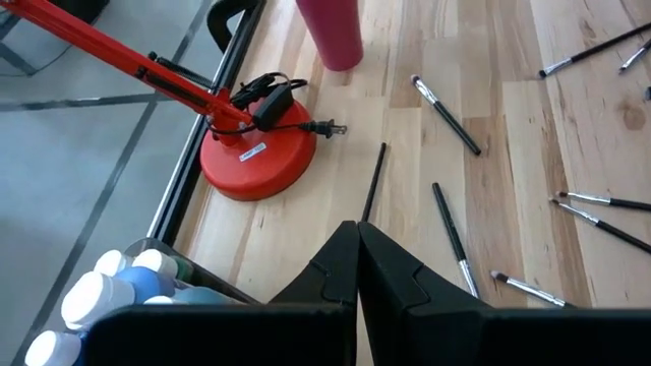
The camera's distance to the cup located at (333, 32) comes out to 40 cm.
The surface at (389, 104) lies at roughly 40 cm from the camera.
In this image, the depth of the surface at (238, 109) is roughly 36 cm.
The vector from the cup located at (333, 32) to the surface at (337, 107) has a length of 9 cm.
Looking at the surface at (337, 107) and the surface at (460, 219), what sits nearer the lens is the surface at (460, 219).
